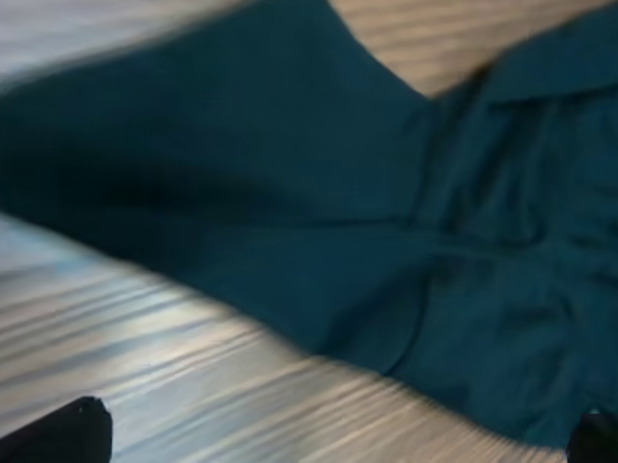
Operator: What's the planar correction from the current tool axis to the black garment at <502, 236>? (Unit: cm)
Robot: 8 centimeters to the right; 3 centimeters down
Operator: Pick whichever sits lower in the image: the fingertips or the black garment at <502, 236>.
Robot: the fingertips
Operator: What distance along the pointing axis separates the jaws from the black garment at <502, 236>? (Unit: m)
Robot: 0.16 meters
